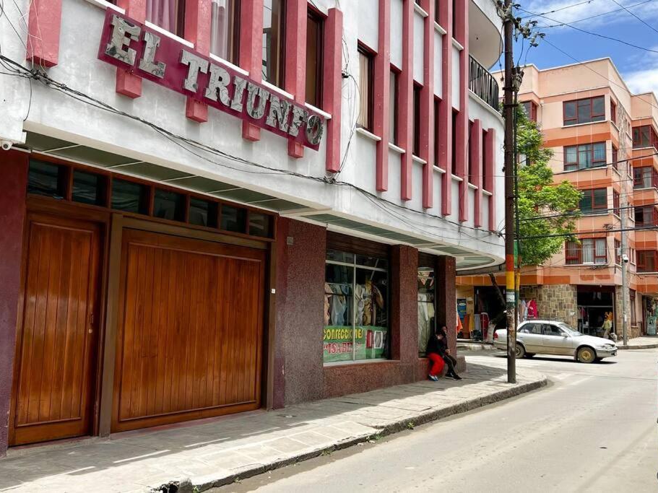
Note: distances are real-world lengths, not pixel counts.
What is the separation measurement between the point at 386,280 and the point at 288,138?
20.3 ft

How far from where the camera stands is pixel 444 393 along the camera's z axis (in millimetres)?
12949

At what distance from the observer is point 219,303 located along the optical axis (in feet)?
32.1

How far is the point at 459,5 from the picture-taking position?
16057 millimetres

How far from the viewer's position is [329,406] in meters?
11.0

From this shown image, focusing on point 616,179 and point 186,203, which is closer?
point 186,203

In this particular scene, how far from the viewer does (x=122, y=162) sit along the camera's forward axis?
7614 mm

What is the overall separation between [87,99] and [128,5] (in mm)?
1257

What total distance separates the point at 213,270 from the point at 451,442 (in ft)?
14.4

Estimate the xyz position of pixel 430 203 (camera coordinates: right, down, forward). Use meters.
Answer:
(2.21, -0.93, 13.50)

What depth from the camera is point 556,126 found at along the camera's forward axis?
4097cm

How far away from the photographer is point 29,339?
716 cm

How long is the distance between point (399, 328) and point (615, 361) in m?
13.7

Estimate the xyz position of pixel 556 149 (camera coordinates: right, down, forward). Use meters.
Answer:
(15.05, -6.45, 40.85)

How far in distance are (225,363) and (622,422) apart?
6.63 meters

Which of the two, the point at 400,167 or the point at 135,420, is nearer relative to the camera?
the point at 135,420

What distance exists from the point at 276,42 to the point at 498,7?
385 inches

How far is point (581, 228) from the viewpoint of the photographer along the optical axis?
129 feet

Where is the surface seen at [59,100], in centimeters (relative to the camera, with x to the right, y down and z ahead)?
(-270, -146, 620)

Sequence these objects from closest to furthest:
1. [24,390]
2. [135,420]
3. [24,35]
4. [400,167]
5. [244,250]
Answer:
[24,35] → [24,390] → [135,420] → [244,250] → [400,167]

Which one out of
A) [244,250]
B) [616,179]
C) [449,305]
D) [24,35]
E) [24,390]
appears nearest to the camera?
[24,35]

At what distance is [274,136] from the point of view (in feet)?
30.0

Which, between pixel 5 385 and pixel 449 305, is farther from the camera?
pixel 449 305
